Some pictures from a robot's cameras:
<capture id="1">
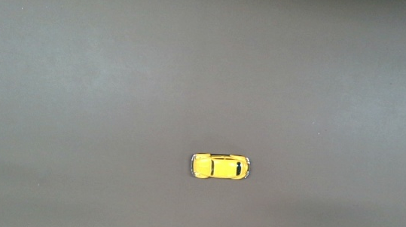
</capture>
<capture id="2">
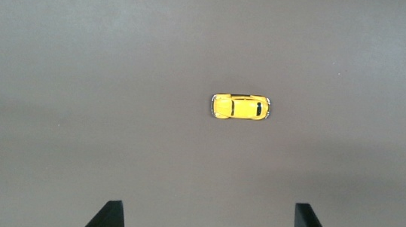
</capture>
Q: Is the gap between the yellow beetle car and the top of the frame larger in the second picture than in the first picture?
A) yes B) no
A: B
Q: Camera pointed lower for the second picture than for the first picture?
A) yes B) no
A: A
